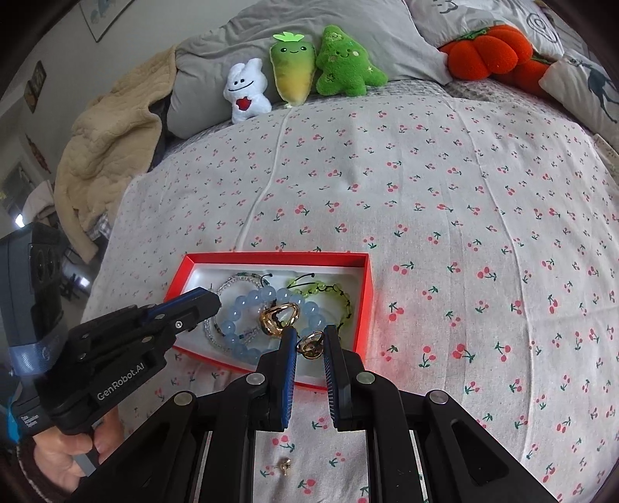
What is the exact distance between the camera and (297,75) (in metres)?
0.412

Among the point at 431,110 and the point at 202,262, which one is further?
the point at 431,110

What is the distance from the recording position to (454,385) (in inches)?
5.26

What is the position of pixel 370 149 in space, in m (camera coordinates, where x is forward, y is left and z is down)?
(0.281, -0.079, -0.163)

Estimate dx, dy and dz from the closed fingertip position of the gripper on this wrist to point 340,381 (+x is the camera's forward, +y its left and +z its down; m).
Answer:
(-0.054, -0.009, 0.001)

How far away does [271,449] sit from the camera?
5.84 inches

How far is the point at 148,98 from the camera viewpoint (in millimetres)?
496

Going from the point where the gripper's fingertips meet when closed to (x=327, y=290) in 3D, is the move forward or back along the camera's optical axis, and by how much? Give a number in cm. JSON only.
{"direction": "forward", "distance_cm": 4.2}

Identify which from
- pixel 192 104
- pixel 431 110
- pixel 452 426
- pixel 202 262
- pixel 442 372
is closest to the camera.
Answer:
pixel 452 426

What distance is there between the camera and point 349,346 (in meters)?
0.141

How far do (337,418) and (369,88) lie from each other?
0.621 metres

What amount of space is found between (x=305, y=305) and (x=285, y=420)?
105 millimetres

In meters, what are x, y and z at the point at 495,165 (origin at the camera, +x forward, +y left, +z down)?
(0.222, -0.245, -0.142)

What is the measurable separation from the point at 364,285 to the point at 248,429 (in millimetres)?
109

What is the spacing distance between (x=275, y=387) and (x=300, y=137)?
0.362m

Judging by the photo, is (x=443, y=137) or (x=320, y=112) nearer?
(x=443, y=137)

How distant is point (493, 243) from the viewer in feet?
0.577

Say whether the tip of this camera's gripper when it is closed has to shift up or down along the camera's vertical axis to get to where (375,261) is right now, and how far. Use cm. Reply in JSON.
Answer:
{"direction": "up", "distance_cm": 4.6}

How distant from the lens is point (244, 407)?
0.206 feet

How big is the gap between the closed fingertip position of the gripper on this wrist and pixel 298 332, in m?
0.033

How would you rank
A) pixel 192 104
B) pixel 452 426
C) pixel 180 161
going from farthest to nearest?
pixel 192 104 > pixel 180 161 > pixel 452 426

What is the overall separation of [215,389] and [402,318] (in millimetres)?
176

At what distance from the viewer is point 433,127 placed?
264mm

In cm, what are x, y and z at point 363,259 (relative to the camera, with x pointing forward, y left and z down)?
(16.1, -3.6, -0.9)

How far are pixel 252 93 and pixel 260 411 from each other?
0.638m

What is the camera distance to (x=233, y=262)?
20.7cm

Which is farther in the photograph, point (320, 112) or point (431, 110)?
point (320, 112)
